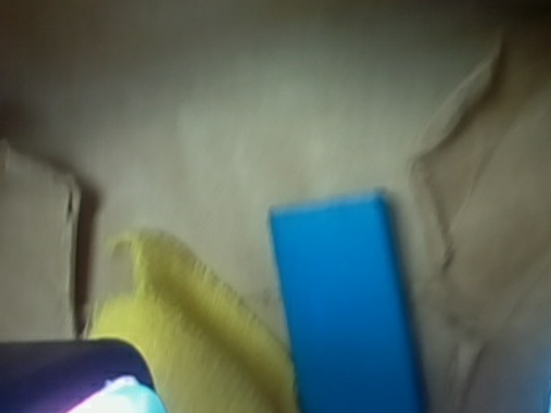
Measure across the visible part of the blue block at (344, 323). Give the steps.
Physical size: about 2.9 cm
Endpoints: (289, 333), (407, 313)
Size in pixels = sqrt((407 - 289)^2 + (333 - 313)^2) = 120 px
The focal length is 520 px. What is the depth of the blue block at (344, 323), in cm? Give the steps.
Depth = focal length * physical size / size in pixels = 520 * 2.9 / 120 = 12.6 cm
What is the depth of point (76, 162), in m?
0.153
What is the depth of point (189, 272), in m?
0.144
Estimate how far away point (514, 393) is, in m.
0.130
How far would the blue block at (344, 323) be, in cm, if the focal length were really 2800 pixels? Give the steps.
Depth = focal length * physical size / size in pixels = 2800 * 2.9 / 120 = 67.7 cm
